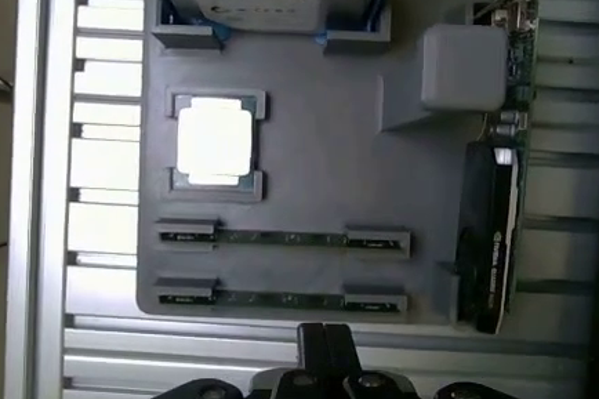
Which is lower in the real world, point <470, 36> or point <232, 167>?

point <232, 167>

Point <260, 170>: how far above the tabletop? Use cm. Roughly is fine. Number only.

0

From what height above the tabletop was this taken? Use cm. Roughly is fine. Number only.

32

